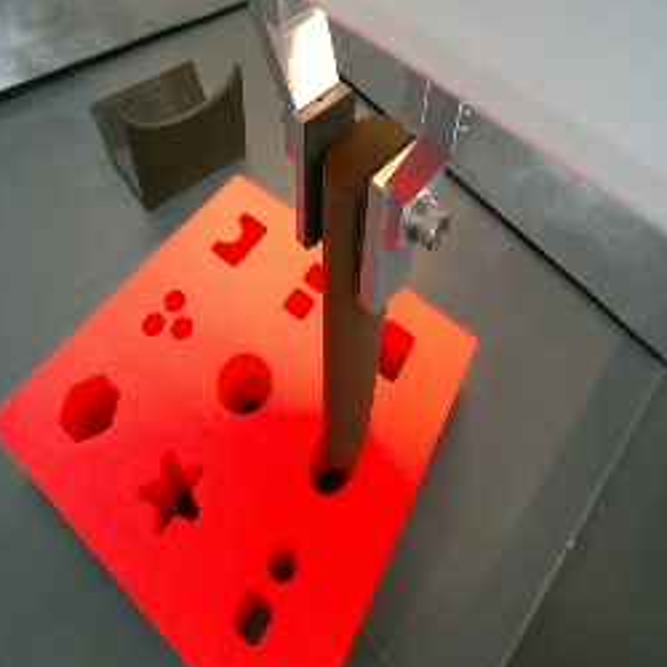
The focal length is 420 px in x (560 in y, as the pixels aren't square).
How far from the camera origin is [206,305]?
0.976 feet

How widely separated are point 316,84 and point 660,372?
391mm

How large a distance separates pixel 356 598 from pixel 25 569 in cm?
20.8

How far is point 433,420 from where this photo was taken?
0.270 metres

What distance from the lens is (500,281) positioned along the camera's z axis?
1.320 ft

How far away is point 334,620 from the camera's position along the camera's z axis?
212 mm

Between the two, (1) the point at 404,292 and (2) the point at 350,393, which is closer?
(2) the point at 350,393

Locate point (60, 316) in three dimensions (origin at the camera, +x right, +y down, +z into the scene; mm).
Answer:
(-229, -11, 342)

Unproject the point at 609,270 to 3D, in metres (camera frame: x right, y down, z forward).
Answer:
(0.258, -0.044, 0.393)

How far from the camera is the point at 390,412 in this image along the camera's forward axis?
0.887 ft

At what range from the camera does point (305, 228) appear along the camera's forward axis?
13.4 cm

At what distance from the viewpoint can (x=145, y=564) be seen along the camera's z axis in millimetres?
216

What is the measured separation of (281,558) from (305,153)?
176mm

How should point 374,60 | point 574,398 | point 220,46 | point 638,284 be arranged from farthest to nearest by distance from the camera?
point 220,46 → point 374,60 → point 638,284 → point 574,398

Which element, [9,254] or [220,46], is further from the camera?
[220,46]

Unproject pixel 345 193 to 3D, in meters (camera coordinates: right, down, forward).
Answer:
(0.003, -0.029, 0.116)

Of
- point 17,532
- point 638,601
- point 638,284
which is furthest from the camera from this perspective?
point 638,284

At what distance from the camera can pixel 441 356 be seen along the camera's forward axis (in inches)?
11.58

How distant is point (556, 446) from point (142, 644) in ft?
1.007

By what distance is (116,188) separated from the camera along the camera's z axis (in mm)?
419

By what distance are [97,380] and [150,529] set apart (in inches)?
3.50

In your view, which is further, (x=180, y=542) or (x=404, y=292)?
(x=404, y=292)

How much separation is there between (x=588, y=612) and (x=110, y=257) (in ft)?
1.353
